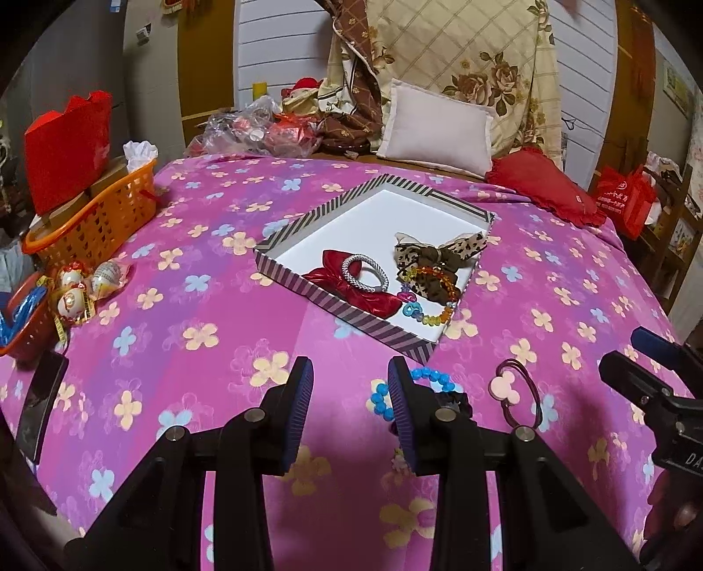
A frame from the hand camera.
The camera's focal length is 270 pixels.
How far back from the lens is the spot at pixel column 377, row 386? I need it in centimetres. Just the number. 21.9
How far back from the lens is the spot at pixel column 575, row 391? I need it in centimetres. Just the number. 21.4
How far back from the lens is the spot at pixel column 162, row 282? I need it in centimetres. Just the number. 30.0
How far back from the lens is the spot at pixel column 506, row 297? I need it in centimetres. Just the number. 31.6
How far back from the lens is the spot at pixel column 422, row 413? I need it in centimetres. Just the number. 8.2
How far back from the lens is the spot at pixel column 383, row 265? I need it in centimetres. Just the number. 34.0
